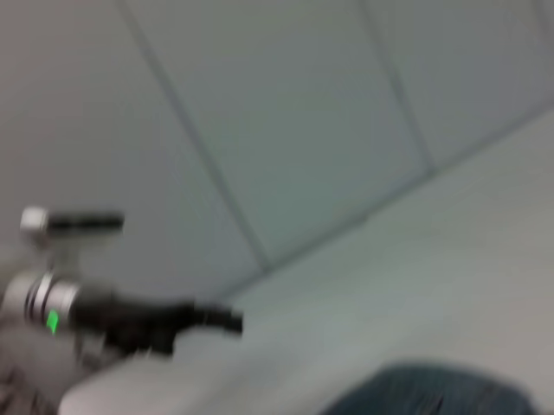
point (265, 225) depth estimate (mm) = 946
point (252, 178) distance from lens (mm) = 928
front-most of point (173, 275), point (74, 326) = point (74, 326)
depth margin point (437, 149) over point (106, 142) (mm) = 233
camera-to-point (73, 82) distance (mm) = 808
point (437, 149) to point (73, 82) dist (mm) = 688
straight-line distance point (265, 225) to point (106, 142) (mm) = 303
